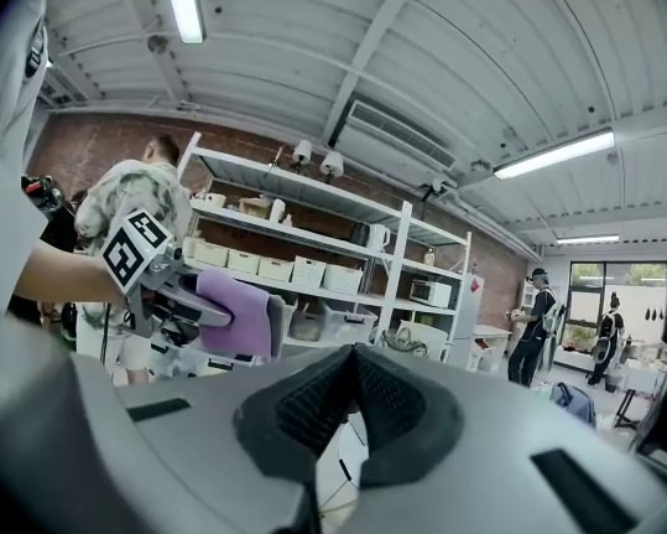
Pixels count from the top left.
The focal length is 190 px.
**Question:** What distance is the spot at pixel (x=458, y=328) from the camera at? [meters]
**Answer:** 1.960 meters.

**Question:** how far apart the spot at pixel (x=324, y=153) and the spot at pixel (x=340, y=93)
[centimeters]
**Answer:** Estimated: 71.4 centimeters.

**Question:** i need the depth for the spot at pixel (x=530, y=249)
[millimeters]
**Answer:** Around 2846 millimeters.

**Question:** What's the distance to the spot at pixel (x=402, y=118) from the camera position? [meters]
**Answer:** The depth is 1.527 meters.

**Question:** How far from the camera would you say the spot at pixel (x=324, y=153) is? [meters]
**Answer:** 1.915 meters or so.

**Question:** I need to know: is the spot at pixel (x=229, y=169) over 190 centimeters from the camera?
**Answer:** No

